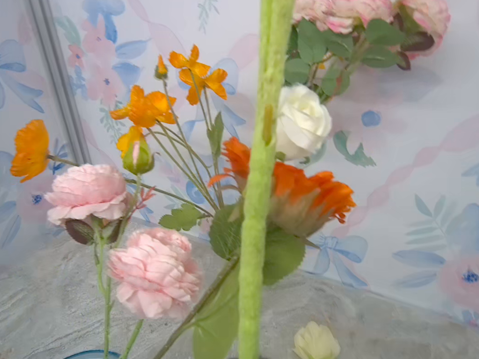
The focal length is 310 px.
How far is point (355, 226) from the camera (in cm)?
61.6
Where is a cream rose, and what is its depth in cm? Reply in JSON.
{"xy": [303, 127], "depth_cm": 23.7}
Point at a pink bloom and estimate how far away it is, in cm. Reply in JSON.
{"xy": [154, 269], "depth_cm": 22.8}
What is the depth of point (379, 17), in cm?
32.5
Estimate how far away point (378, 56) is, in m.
0.343
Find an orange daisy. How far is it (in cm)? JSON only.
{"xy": [33, 138], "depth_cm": 29.5}
